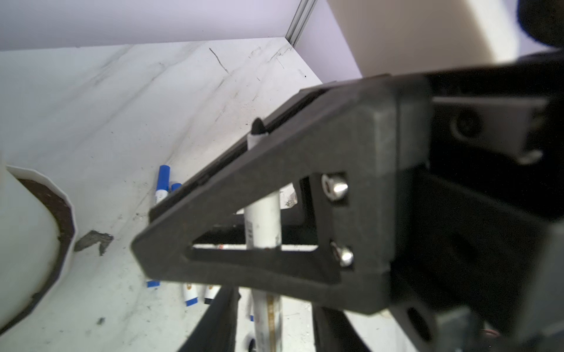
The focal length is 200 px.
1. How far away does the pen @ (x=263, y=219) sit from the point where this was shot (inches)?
roughly 2.7 in
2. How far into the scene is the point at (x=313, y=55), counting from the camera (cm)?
roughly 62.2 cm
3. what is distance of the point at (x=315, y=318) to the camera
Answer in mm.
roughly 88 mm
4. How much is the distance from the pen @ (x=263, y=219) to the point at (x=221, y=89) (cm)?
roughly 37.9 cm
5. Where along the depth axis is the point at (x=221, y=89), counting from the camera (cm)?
roughly 39.0 cm
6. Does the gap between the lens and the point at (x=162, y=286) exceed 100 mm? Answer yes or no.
yes
